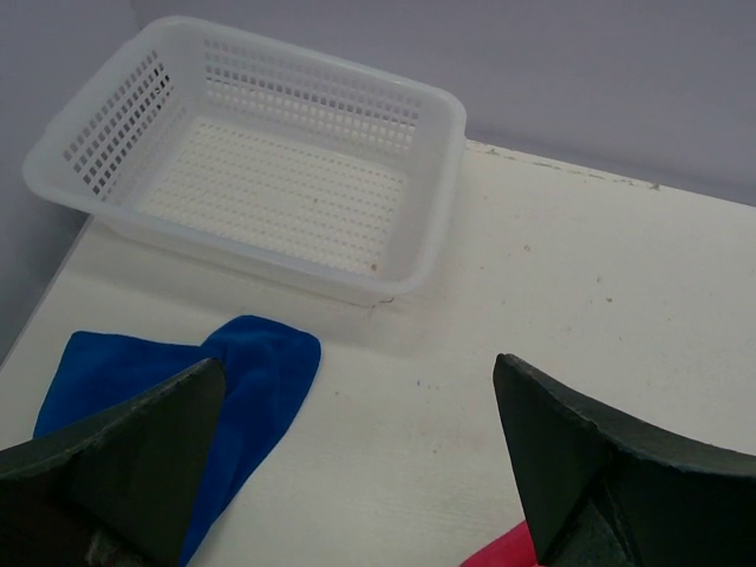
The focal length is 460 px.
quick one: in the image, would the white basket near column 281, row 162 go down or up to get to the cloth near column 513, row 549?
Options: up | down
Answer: down
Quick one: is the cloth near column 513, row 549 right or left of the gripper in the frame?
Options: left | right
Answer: right
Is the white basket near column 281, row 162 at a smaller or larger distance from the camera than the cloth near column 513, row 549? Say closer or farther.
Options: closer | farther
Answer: farther
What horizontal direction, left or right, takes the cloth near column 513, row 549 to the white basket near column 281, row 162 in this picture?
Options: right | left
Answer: left
